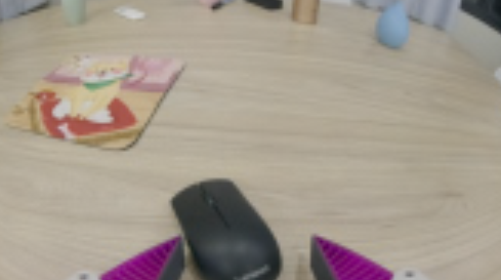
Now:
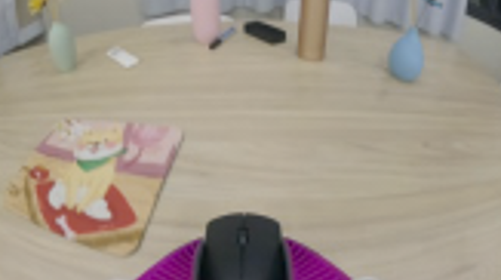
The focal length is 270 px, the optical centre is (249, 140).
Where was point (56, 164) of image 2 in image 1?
[63, 87]
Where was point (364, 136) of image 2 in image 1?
[349, 79]
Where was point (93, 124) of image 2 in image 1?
[101, 58]
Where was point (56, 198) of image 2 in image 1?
[60, 111]
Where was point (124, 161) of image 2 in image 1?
[128, 82]
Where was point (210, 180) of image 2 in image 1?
[207, 95]
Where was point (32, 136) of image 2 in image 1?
[40, 71]
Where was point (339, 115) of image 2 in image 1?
[327, 62]
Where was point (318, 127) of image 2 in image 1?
[306, 68]
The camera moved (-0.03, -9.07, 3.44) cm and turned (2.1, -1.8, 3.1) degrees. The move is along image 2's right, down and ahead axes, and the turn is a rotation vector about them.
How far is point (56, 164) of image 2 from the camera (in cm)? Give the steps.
Same point in image 1: (63, 87)
Lens distortion: too large to triangulate
Depth ~ 32.4 cm
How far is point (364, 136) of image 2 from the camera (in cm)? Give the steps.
Same point in image 1: (349, 79)
Lens distortion: too large to triangulate
Depth ~ 38.4 cm
